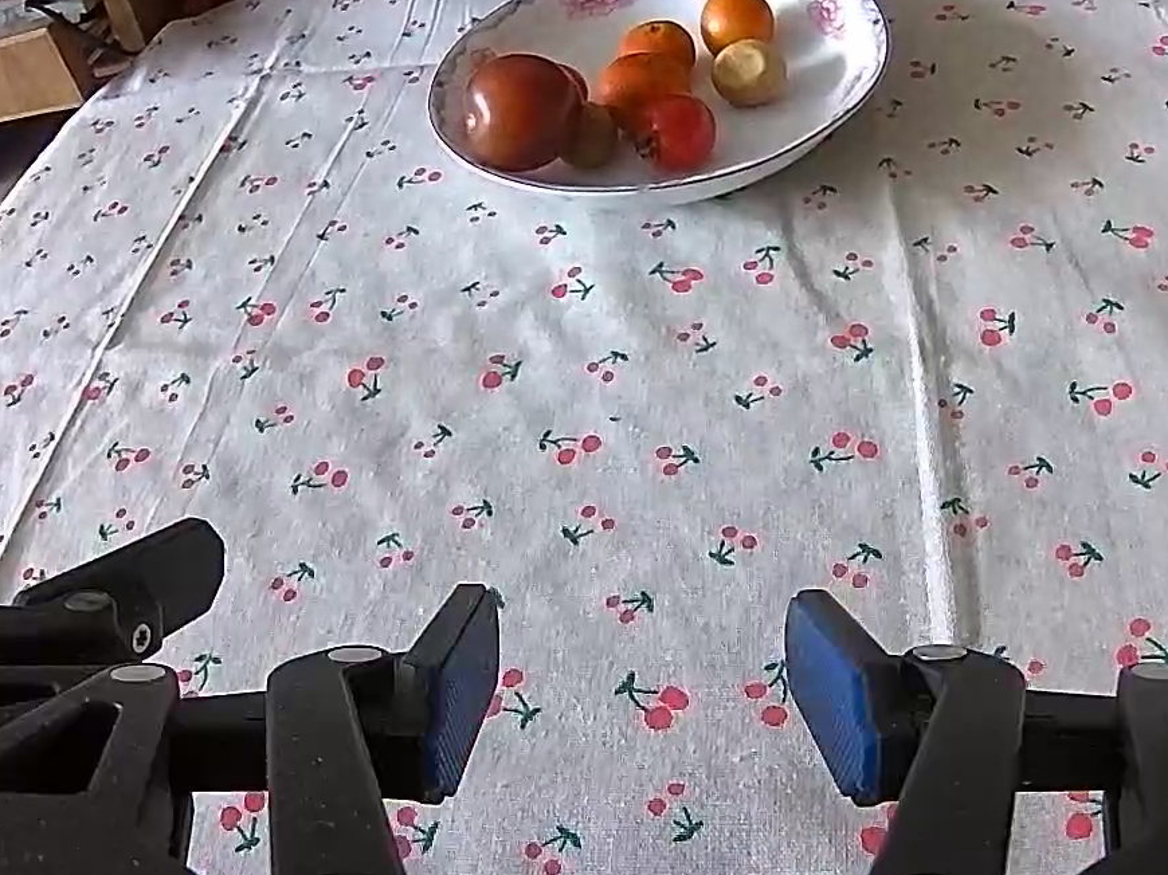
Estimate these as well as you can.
1. The floral white plate near (829, 26) gets reached by a sideways scan starting at the image centre if the scan goes which way, left or right?
[1] left
[2] right
[2]
2. If you had to point to where the floral white plate near (829, 26) is, would you point right or left of centre?
[1] left
[2] right
[2]
